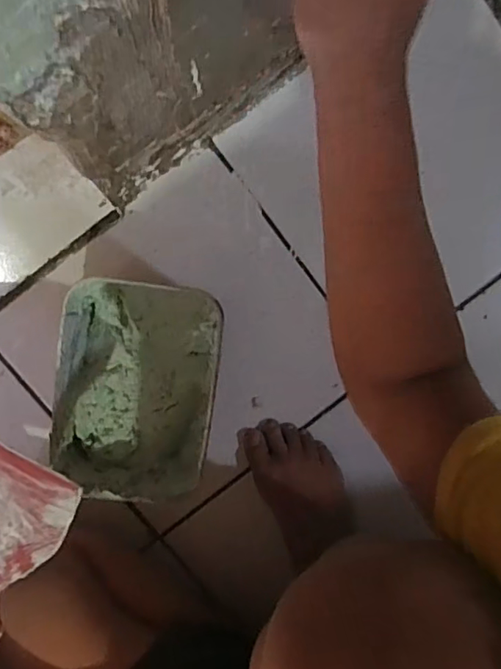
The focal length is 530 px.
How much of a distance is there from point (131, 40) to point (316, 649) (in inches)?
11.43

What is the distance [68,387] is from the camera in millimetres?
486

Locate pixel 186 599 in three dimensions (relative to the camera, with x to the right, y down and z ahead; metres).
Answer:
(-0.065, 0.271, 0.538)

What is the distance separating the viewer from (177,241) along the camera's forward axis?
0.54 metres

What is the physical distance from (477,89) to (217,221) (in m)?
0.30

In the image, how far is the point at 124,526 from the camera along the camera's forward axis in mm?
545

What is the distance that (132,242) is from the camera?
20.86 inches

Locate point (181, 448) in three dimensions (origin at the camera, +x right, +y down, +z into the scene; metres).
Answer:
(-0.071, 0.119, 0.546)

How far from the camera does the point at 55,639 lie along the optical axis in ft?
1.45

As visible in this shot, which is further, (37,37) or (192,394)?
(192,394)

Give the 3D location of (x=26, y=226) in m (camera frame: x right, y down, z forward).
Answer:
(-0.213, -0.103, 0.502)

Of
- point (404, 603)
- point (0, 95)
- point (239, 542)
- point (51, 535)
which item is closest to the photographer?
point (404, 603)

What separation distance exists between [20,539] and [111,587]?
0.413 ft

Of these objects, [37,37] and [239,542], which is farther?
[239,542]

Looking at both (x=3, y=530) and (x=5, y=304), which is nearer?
(x=3, y=530)

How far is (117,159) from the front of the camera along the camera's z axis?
40.0cm

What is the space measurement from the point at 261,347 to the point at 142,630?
28.6 centimetres

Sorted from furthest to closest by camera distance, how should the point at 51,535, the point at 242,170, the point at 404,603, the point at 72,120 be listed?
the point at 242,170, the point at 51,535, the point at 72,120, the point at 404,603

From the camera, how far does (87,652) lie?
446 millimetres

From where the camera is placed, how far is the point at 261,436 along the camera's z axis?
21.70 inches

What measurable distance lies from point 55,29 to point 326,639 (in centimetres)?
26.0

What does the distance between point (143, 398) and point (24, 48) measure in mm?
359

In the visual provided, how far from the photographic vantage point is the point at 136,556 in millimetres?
525
